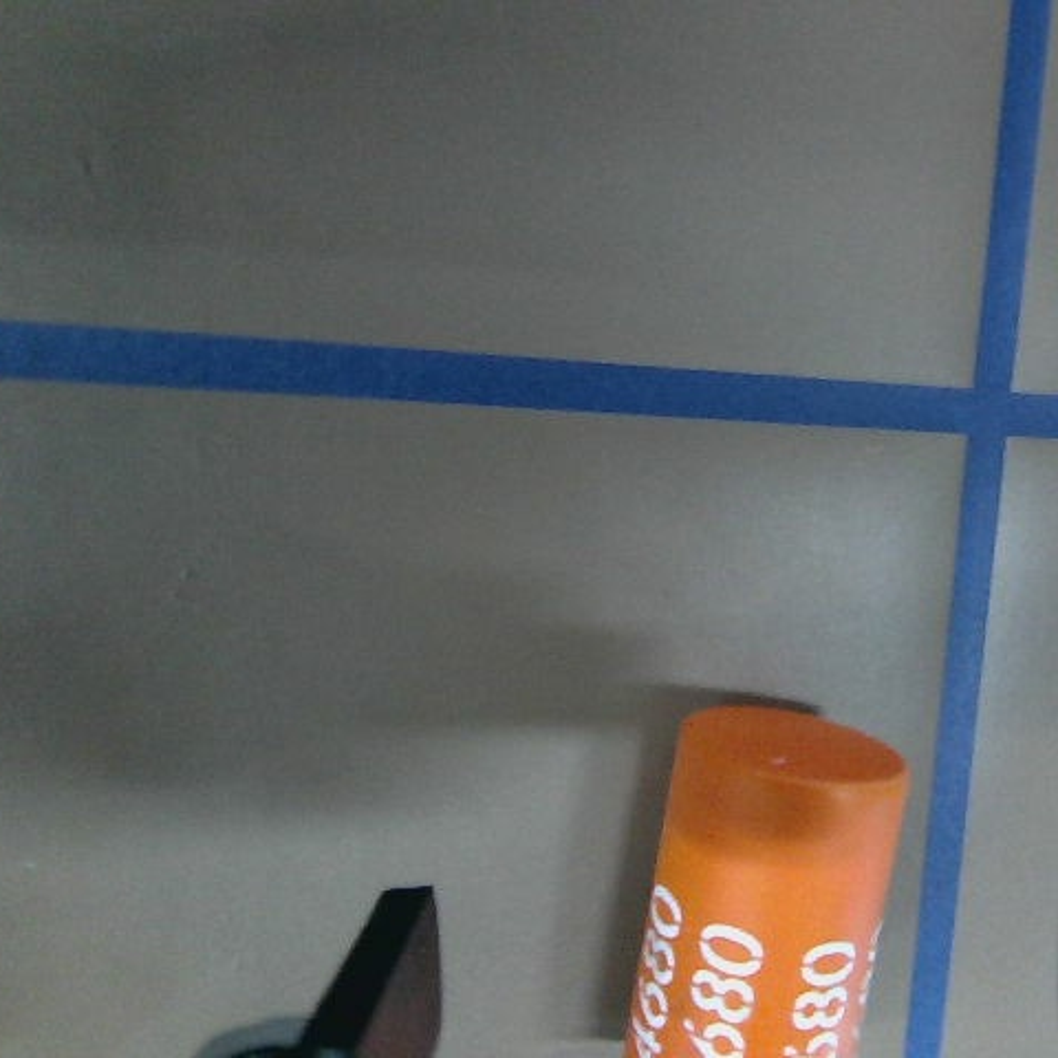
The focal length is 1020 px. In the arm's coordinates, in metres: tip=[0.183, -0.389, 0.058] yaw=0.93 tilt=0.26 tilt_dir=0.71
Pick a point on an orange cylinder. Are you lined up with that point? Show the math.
Orange cylinder: at (787, 803)
Spot straight below the gripper: (697, 809)
Offset right in the image ≈ 0.014 m
Offset up in the image ≈ 0.004 m
Image right, in the arm's axes = (cos(yaw), sin(yaw)) = (cos(0.93), sin(0.93)) = (0.598, 0.802)
Image up, in the arm's axes = (-sin(yaw), cos(yaw)) = (-0.802, 0.598)
Move = offset right * image right + offset up * image up = 0.014 * (0.598, 0.802) + 0.004 * (-0.802, 0.598) = (0.005, 0.014) m
Goal = tip + move = (0.183, -0.389) + (0.005, 0.014) = (0.188, -0.375) m
Distance to move = sqrt(0.005^2 + 0.014^2) = 0.015 m
Lined up (within 0.02 m)? 0.015 < 0.02, so yes
